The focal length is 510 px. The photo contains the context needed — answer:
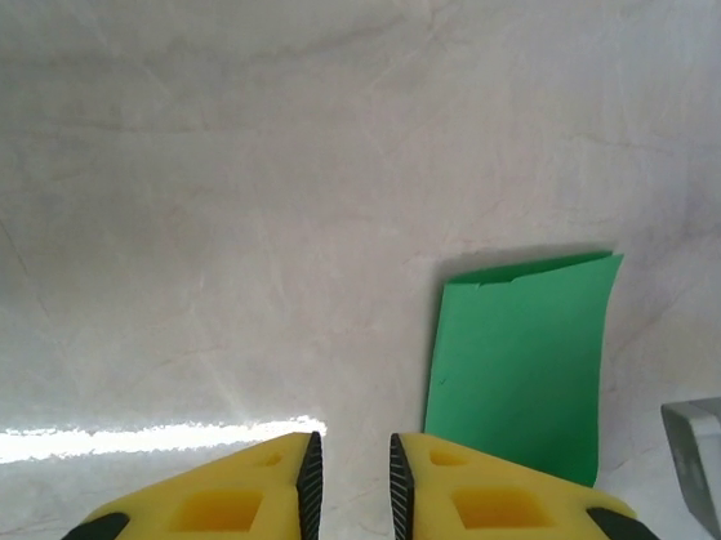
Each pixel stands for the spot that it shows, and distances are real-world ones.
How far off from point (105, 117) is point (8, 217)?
0.094 ft

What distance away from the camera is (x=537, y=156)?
0.578 ft

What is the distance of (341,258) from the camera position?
146 millimetres

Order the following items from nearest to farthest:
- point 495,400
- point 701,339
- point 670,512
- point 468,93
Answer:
point 468,93 < point 495,400 < point 701,339 < point 670,512

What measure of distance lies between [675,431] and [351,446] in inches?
4.77

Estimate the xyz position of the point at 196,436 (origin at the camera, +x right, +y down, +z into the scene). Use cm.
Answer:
(-4.5, 4.5, 13.7)

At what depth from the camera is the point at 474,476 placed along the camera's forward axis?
0.072 metres

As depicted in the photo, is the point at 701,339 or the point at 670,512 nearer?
the point at 701,339

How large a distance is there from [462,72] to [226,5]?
7.2cm

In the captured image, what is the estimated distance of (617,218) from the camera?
0.209 metres

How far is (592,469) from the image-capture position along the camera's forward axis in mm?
250

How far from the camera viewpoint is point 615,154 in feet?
0.648

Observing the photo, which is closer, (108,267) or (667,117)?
(108,267)

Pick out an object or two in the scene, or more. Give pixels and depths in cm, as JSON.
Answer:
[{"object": "desk", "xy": [268, 150], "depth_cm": 12.7}, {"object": "sheet", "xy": [520, 369], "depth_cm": 20.1}]

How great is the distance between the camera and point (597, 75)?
0.181m

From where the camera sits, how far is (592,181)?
195 mm

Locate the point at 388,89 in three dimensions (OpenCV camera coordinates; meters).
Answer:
(0.008, -0.050, 0.140)

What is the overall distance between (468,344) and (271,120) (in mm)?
105
